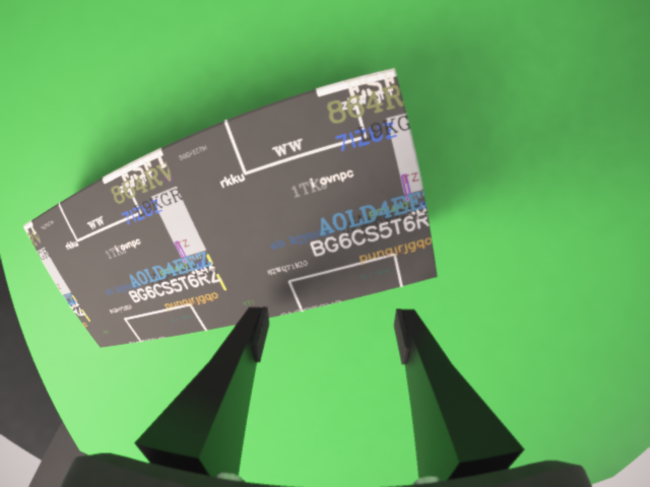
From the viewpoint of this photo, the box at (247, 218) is 11 centimeters away.
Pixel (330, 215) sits 11 centimeters from the camera.
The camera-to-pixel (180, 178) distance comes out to 10 centimeters.
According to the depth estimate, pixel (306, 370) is 21 centimeters from the camera.
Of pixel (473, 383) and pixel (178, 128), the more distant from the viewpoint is pixel (473, 383).
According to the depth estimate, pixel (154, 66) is 12 centimeters from the camera.
